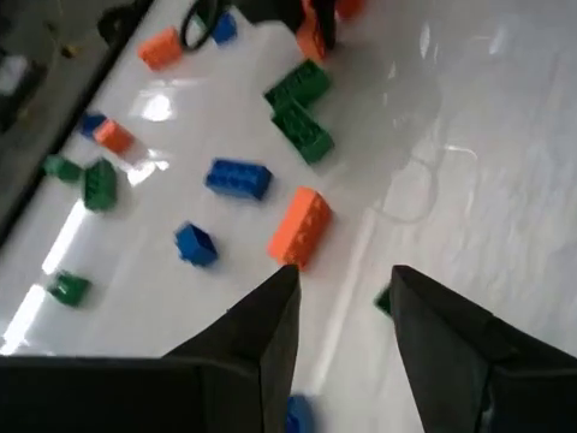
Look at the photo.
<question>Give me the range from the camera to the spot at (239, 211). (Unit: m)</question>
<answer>The camera is 0.398 meters from the spot at (239, 211).</answer>
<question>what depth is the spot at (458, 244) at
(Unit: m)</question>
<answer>That's 0.290 meters.</answer>
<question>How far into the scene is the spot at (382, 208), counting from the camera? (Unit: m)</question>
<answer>The depth is 0.330 meters.</answer>
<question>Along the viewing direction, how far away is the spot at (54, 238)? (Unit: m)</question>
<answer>Depth: 0.514 meters.</answer>
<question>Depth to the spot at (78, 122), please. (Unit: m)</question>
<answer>It's roughly 0.620 meters from the lens.</answer>
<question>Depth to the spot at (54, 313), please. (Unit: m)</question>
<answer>Somewhere near 0.452 meters.</answer>
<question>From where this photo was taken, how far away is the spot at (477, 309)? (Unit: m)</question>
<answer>Maybe 0.074 meters.</answer>
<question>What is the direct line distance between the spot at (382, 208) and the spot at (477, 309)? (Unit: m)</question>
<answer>It comes to 0.261 meters.</answer>
